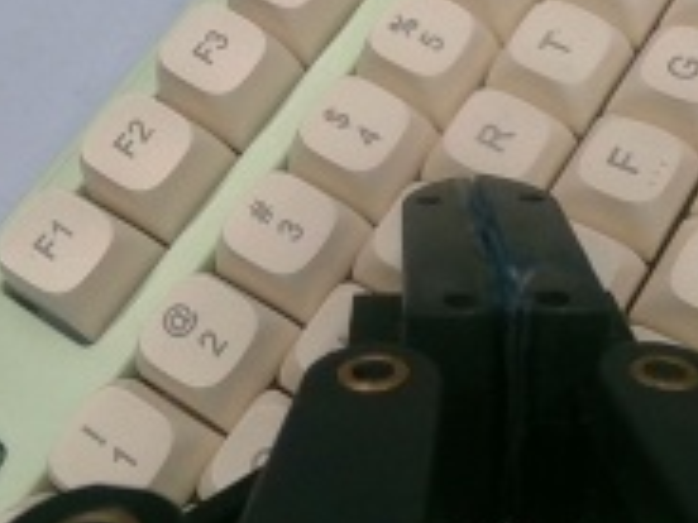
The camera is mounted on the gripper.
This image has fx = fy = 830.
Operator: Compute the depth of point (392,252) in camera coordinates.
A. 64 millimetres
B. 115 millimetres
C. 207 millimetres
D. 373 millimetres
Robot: B. 115 millimetres
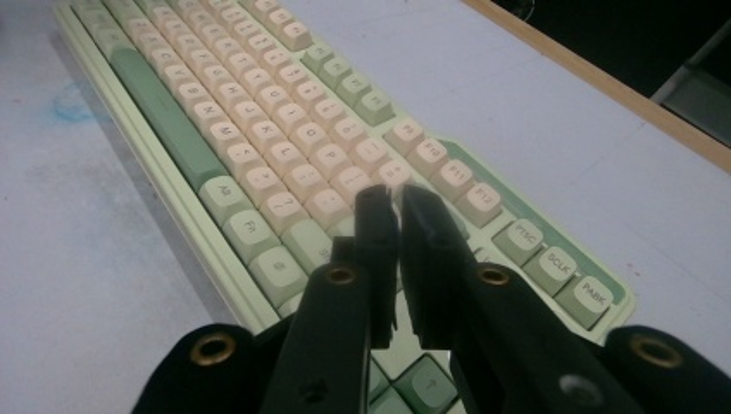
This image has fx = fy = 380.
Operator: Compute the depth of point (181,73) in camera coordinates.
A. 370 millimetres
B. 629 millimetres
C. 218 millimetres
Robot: C. 218 millimetres
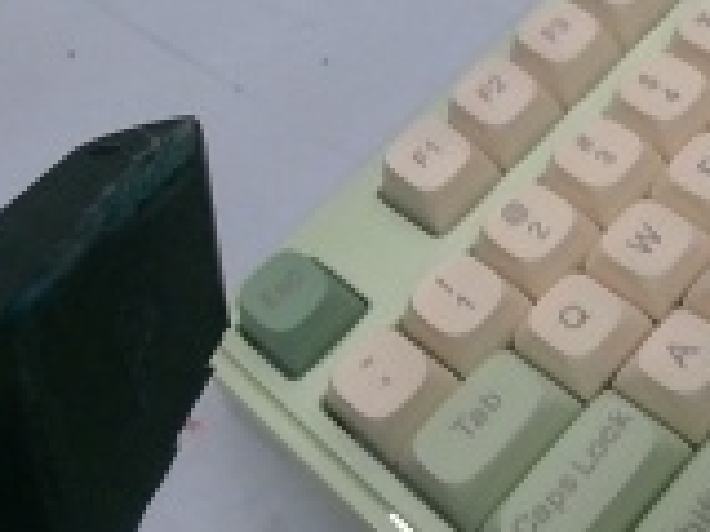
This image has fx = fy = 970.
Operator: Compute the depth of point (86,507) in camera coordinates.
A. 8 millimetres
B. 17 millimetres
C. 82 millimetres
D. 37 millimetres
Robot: C. 82 millimetres
